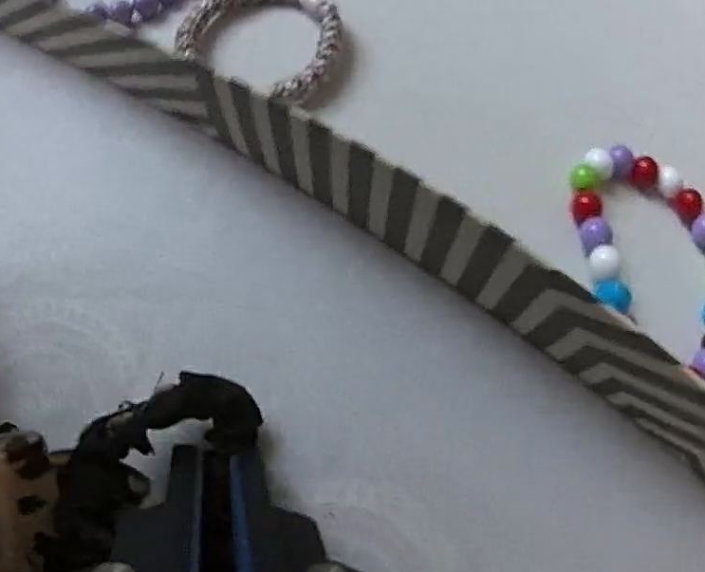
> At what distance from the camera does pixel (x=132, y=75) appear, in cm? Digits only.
15.4
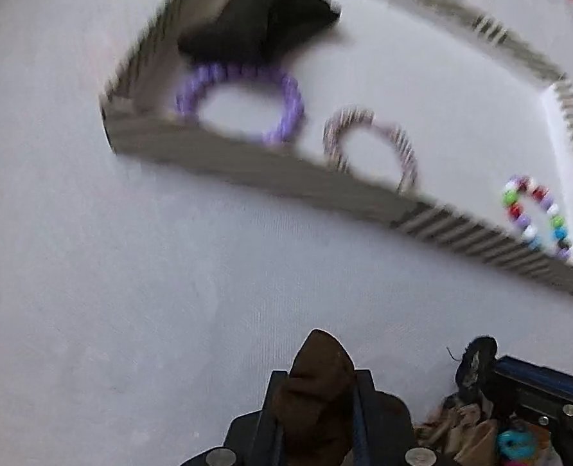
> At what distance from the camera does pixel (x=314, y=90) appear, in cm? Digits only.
22.4
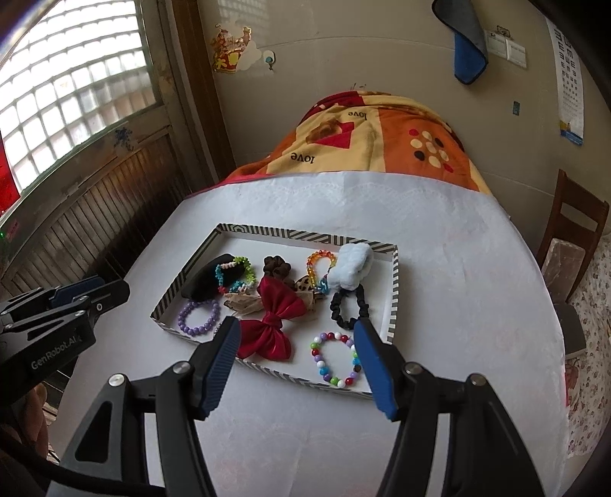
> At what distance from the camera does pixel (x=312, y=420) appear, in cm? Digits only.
21.7
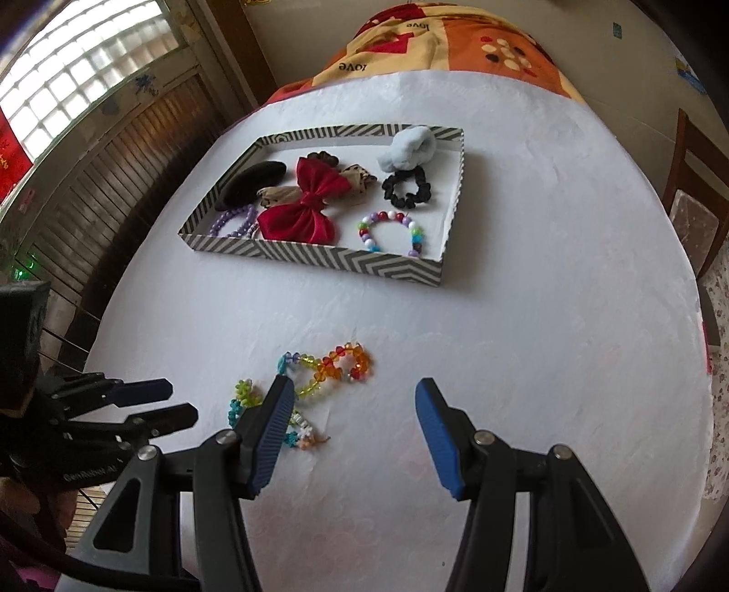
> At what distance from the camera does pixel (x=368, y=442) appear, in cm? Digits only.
18.4
